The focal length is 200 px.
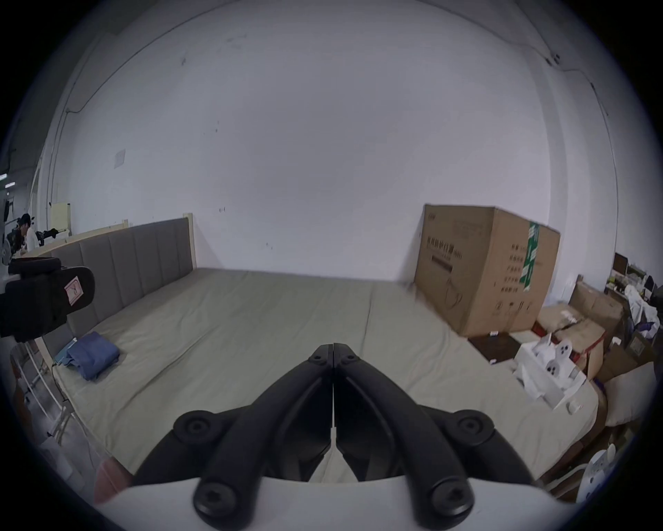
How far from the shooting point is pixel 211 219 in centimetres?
112.4

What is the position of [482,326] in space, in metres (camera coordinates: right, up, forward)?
(0.603, -0.243, 0.609)

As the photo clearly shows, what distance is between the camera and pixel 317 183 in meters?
1.061

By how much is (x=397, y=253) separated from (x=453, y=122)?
0.968 metres

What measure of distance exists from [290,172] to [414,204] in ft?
2.489

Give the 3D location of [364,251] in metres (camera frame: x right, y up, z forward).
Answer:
(0.199, 0.085, 1.166)

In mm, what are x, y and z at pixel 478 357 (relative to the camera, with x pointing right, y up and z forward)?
(503, -313, 497)

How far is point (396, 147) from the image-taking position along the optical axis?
0.975 meters

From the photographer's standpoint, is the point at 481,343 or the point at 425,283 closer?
the point at 481,343

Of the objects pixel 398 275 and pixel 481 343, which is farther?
pixel 398 275

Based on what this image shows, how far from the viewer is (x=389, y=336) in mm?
635

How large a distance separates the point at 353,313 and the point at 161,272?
3.502ft

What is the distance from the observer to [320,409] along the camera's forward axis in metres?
0.072

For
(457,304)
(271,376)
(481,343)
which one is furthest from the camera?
(457,304)

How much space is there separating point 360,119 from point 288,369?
125.6 cm

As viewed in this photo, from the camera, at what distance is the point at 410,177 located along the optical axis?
102.5 centimetres

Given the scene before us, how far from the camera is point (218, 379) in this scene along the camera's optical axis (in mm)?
389

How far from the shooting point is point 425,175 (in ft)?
3.328

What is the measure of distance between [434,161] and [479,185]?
1.235 feet

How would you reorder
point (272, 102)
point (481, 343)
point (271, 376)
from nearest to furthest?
point (271, 376)
point (481, 343)
point (272, 102)

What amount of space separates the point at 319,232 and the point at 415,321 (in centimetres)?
71.7

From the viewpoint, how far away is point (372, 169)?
40.38 inches
